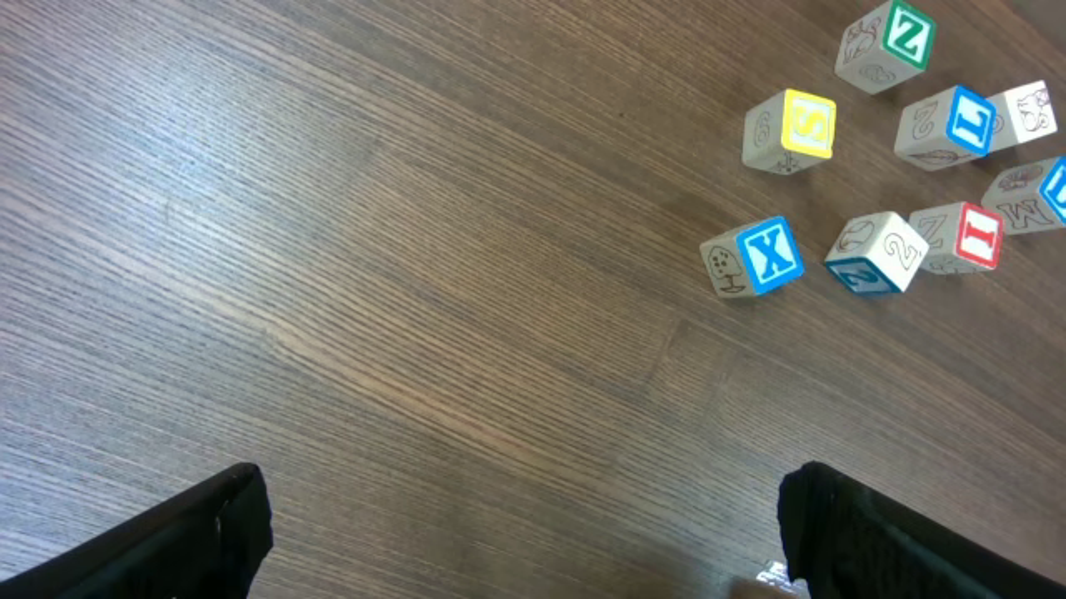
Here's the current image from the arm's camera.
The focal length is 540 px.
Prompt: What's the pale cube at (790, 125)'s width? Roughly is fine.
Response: Around 4 centimetres, I'd say.

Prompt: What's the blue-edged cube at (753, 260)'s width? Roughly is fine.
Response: Around 4 centimetres, I'd say.

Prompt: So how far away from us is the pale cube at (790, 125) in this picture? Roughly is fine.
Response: It's about 26 centimetres away.

